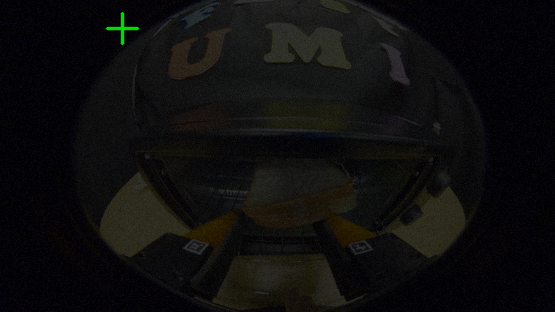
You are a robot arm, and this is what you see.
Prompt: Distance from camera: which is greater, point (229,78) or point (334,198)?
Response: point (229,78)

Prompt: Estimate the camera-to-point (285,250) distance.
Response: 5.8 inches

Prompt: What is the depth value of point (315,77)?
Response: 15.7 inches

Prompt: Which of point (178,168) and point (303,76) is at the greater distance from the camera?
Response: point (303,76)

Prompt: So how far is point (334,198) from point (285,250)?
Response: 4.6 inches

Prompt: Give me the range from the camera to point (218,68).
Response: 14.1 inches

